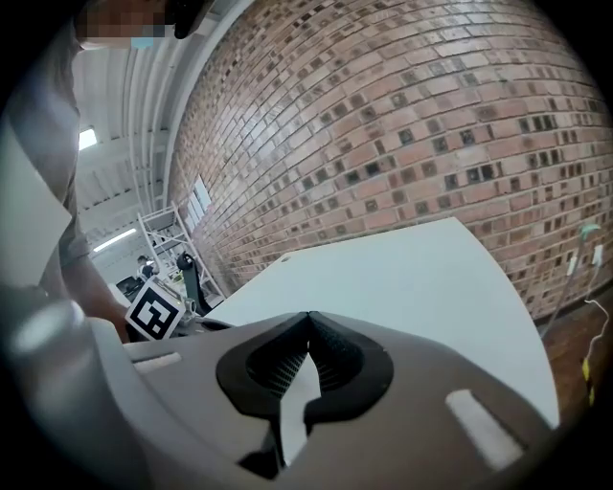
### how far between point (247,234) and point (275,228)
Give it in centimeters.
I'd say 31.1 centimeters.

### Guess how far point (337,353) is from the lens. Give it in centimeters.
About 7.2 centimeters.

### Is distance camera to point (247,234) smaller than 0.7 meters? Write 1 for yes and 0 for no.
0

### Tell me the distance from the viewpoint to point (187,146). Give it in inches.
Depth: 40.5 inches.

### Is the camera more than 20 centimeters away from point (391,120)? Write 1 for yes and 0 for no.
1

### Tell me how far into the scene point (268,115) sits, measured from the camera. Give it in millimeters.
531 millimeters.

